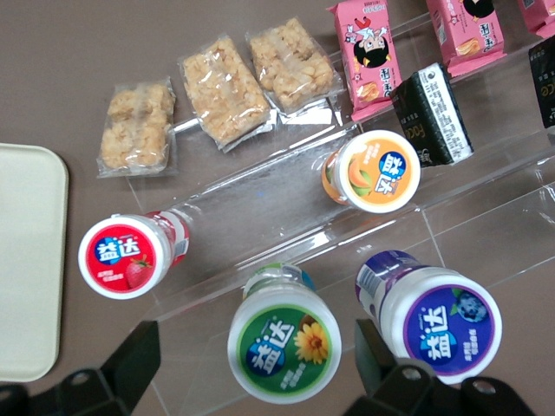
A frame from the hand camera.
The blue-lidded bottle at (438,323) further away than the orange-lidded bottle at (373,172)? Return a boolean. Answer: False
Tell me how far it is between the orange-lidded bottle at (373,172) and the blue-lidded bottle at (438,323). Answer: Around 9.9 cm.
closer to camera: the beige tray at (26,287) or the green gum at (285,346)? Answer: The green gum.
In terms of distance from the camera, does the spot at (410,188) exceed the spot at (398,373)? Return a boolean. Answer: True
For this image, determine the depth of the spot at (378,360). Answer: Around 10.5 cm.
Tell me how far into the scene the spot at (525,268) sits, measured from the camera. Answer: Around 39.7 cm.
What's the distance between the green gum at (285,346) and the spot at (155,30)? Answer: Around 37.3 cm.
